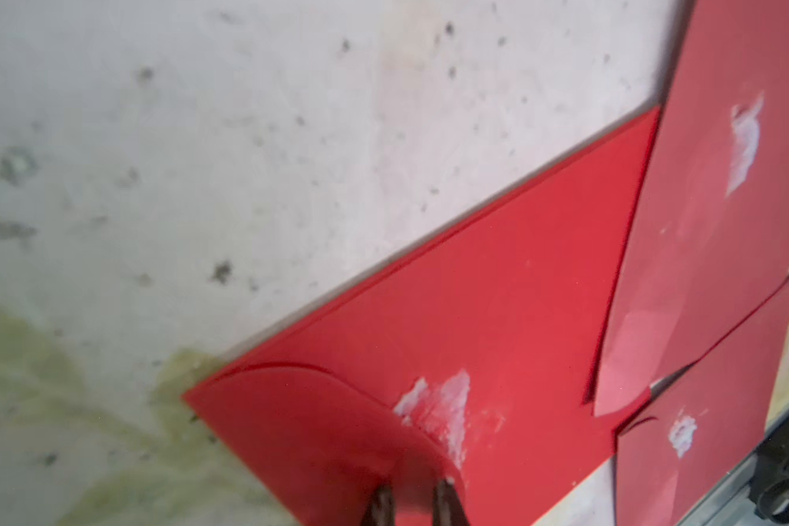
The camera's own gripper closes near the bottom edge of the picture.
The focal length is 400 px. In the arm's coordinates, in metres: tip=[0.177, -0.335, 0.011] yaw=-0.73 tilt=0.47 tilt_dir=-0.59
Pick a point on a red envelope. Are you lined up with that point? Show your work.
Red envelope: pixel (773, 64)
Where the gripper would land: (414, 506)
Offset right in the image ≈ 0.107 m
Offset up in the image ≈ 0.090 m
Image right, in the arm's axes = (cos(yaw), sin(yaw)) = (cos(-0.73), sin(-0.73)) = (0.745, -0.667)
Image up, in the arm's axes = (-sin(yaw), cos(yaw)) = (0.667, 0.745)
Move = offset right × image right + offset up × image up = 0.107 × (0.745, -0.667) + 0.090 × (0.667, 0.745) = (0.140, -0.004) m
Goal = tip + move = (0.177, -0.335) + (0.140, -0.004) = (0.317, -0.339) m
Distance to move = √(0.140² + (-0.004)²) = 0.140 m
Lined up (within 0.02 m)? 0.140 ≥ 0.02, so no
